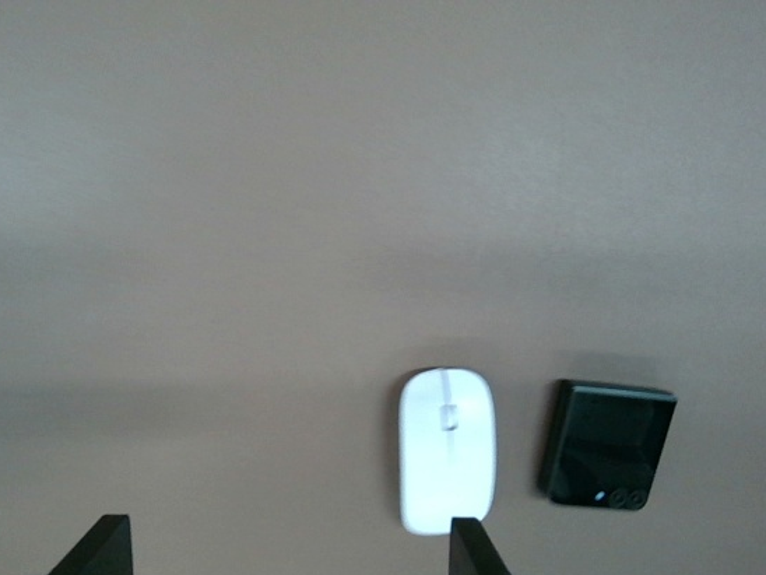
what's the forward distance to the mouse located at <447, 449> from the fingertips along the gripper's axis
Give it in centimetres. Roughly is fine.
16
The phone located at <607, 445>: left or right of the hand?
right
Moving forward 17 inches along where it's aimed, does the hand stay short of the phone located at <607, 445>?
Nope
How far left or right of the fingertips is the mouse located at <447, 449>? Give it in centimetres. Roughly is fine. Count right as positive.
8
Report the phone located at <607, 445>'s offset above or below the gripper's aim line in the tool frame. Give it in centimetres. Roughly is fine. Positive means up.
-2
